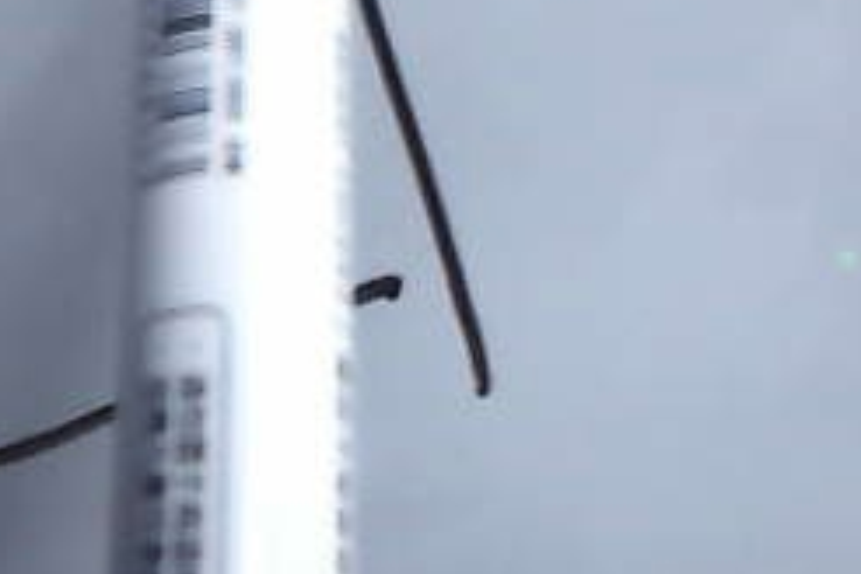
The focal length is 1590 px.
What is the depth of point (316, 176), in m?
0.107
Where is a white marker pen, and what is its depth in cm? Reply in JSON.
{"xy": [232, 260], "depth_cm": 10.1}
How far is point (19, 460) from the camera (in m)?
0.190
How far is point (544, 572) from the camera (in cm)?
18.9
